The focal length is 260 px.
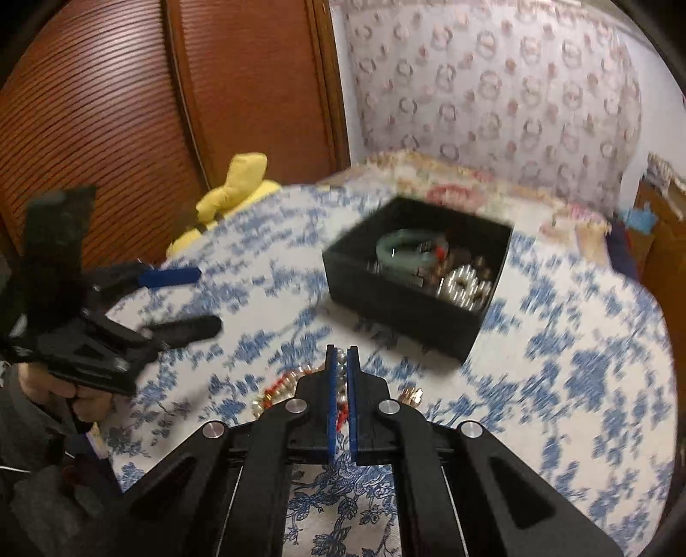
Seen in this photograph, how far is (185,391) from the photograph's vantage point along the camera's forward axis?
0.605ft

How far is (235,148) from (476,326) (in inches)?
38.56

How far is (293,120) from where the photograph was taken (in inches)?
38.52

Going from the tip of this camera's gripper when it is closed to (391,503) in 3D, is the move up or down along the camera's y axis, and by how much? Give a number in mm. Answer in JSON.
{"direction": "down", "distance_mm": 89}

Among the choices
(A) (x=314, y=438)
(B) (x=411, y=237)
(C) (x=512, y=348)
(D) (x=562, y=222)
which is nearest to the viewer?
(A) (x=314, y=438)

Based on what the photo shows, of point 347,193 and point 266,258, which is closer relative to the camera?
point 266,258

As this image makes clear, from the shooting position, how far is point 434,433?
0.07 metres

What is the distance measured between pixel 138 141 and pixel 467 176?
1.40m

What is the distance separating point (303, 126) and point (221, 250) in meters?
0.99

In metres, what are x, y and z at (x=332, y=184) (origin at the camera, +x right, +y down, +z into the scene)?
(-0.042, -0.454, 1.080)

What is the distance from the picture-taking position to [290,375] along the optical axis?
0.19 m

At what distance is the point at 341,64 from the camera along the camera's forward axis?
1.58 metres

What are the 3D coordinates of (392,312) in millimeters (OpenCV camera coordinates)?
(38, 17, 193)

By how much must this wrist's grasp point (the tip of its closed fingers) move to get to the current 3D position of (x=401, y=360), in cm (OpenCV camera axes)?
(4.3, 1.7, 5.9)

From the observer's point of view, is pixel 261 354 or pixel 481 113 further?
pixel 481 113

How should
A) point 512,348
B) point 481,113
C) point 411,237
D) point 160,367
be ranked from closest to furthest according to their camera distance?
point 512,348 → point 160,367 → point 411,237 → point 481,113

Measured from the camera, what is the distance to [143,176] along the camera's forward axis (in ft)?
1.97

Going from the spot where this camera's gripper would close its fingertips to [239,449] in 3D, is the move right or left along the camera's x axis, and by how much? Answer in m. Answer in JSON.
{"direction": "left", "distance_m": 0.032}

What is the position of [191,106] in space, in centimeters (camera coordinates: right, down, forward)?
(-48.5, -59.2, 59.8)

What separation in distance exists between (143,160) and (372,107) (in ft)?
6.17

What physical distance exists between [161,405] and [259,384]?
98 millimetres

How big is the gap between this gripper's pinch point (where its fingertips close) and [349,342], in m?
0.08

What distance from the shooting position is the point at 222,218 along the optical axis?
2.034ft

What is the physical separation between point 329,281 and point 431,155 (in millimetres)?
2069

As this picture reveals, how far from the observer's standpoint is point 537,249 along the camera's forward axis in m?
0.26

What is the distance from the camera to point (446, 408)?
0.508 feet

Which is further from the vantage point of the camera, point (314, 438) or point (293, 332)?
point (293, 332)
